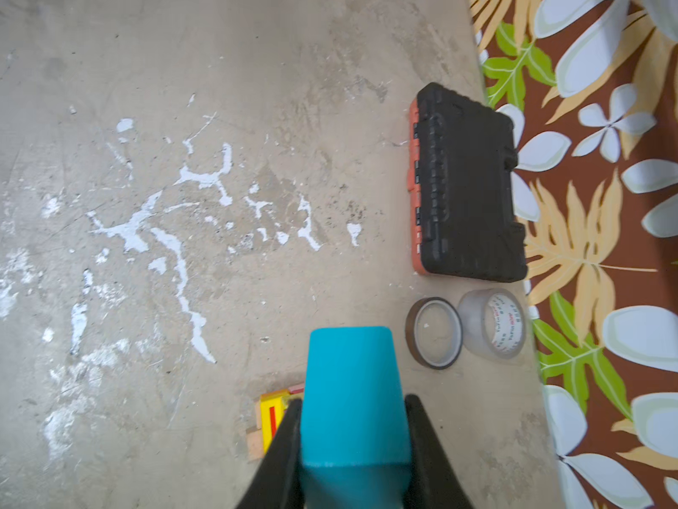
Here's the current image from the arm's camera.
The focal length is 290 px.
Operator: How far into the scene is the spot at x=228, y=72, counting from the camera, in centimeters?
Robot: 35.6
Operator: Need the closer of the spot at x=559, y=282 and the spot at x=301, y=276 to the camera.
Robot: spot at x=301, y=276
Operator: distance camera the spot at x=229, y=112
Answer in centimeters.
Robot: 34.7
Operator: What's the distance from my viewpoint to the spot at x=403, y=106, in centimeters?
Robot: 46.3
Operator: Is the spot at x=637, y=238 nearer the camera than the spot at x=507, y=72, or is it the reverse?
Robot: spot at x=637, y=238
